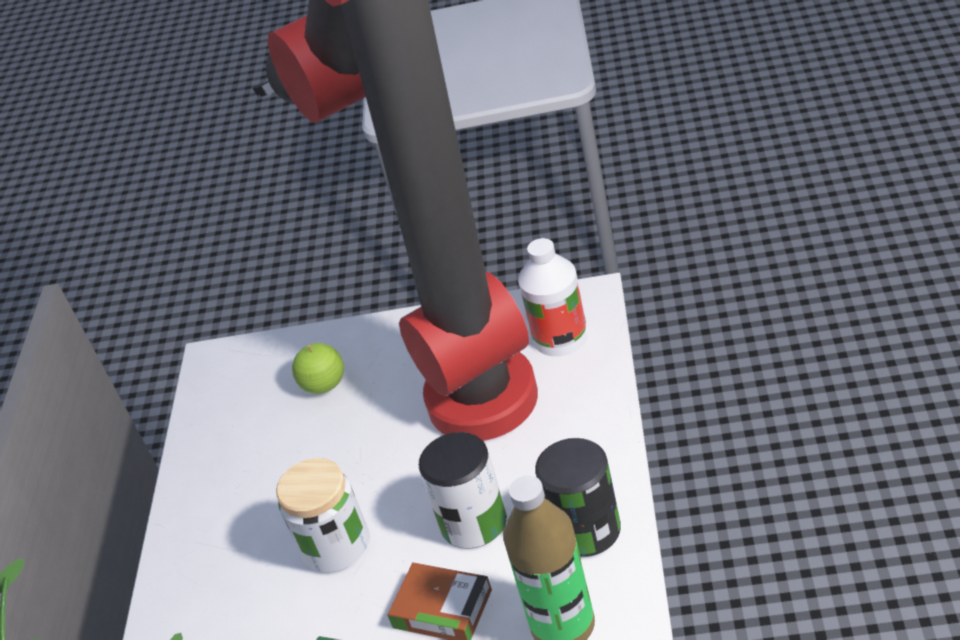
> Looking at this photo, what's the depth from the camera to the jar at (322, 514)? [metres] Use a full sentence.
As far as I can tell, the jar at (322, 514) is 1.40m from the camera.
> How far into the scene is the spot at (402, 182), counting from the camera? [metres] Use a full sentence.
Measured from the camera, the spot at (402, 182) is 1.33m away.
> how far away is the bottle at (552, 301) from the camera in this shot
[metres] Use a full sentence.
As far as I can tell, the bottle at (552, 301) is 1.58m from the camera.
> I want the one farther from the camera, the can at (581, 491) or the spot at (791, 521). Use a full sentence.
Ranking the can at (581, 491) and the spot at (791, 521) by depth, the farther comes out as the spot at (791, 521).
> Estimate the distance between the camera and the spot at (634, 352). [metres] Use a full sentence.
The range from the camera to the spot at (634, 352) is 2.61m.
